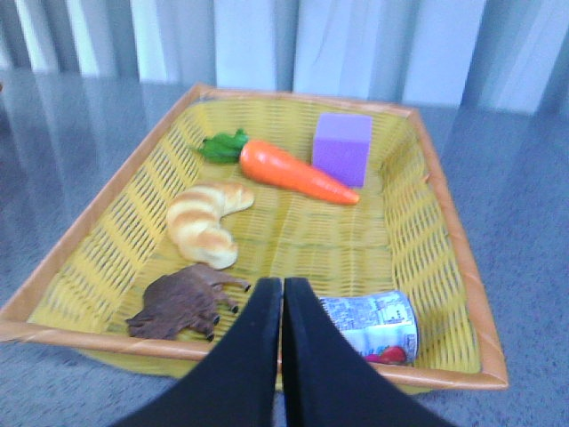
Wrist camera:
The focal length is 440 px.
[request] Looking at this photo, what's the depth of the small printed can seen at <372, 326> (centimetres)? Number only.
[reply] 28.6
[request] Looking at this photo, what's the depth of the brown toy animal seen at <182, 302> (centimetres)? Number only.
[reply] 31.2
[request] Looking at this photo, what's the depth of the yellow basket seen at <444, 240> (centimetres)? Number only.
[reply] 34.7
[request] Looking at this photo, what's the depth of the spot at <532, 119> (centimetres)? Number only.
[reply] 68.8
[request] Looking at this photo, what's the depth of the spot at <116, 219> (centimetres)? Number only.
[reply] 35.3
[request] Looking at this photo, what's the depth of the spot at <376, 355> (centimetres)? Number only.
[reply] 28.4
